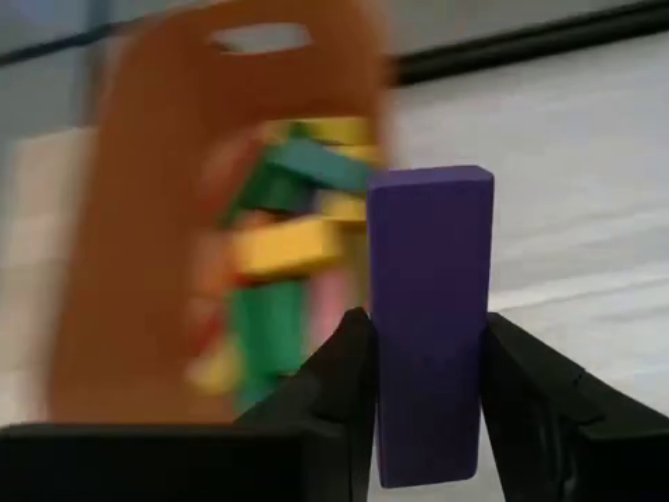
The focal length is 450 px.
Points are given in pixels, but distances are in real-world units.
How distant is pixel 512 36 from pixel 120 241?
13.49 inches

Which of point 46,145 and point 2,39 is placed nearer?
point 46,145

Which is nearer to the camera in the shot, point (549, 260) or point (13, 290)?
point (549, 260)

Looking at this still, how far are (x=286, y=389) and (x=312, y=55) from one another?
30.1cm

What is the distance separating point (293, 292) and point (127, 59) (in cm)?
19.1

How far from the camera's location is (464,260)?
0.284ft

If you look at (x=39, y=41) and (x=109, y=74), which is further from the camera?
(x=39, y=41)

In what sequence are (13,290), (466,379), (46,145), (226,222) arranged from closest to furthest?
1. (466,379)
2. (226,222)
3. (13,290)
4. (46,145)

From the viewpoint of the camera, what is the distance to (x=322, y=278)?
12.34 inches

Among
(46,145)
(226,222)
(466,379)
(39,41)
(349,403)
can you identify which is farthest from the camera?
(39,41)

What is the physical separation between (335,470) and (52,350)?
0.25 metres

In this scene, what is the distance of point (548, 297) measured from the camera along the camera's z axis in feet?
0.99

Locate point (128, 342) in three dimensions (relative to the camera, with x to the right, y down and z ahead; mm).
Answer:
(-134, 60, 306)

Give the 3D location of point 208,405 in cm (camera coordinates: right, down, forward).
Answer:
(-9.0, 11.1, 33.1)

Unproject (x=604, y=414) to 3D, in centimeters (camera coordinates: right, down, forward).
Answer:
(3.5, 2.2, 5.6)

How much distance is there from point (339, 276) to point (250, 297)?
66 mm

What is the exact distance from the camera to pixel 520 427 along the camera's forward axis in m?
0.07

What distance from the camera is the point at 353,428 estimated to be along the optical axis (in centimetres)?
6.8

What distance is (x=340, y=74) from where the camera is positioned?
0.33m

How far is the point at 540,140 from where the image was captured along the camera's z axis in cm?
34.0

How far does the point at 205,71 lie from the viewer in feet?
1.13

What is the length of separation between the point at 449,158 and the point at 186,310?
0.781 ft

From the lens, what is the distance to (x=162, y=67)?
331 millimetres
